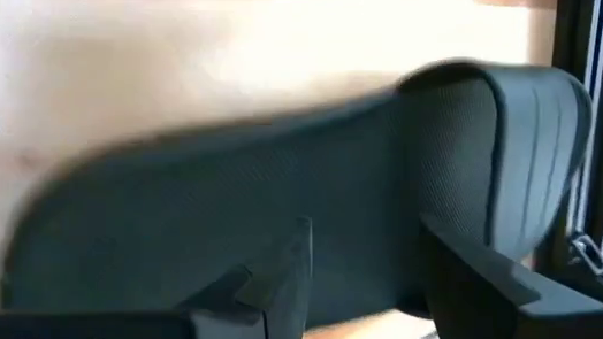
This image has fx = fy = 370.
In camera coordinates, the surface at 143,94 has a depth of 13 centimeters.
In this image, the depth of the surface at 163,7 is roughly 12 centimeters.
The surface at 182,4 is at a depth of 13 centimeters.
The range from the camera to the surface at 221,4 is 13 centimeters.
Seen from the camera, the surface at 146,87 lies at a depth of 13 centimeters.
